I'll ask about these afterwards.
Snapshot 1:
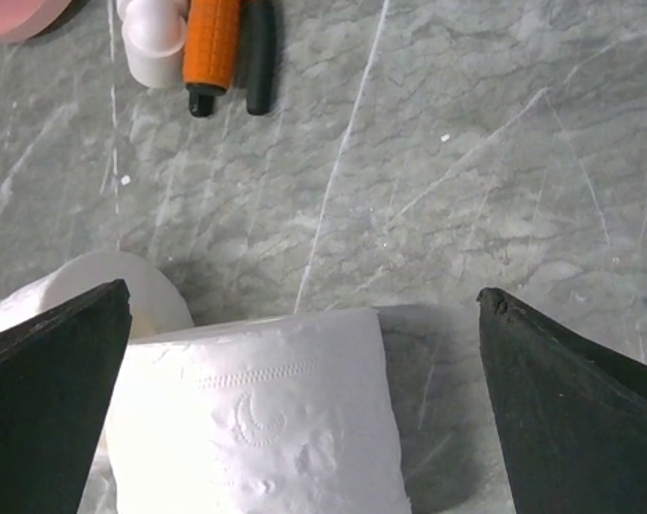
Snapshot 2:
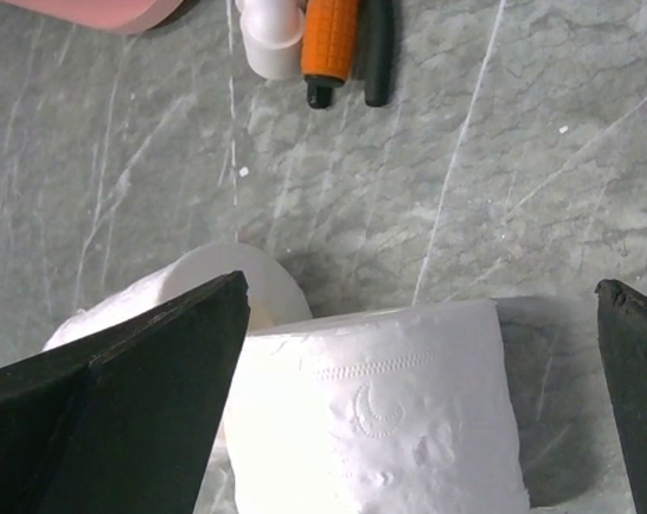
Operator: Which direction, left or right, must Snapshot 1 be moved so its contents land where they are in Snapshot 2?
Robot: Right
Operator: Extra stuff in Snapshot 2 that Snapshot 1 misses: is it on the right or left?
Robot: Left
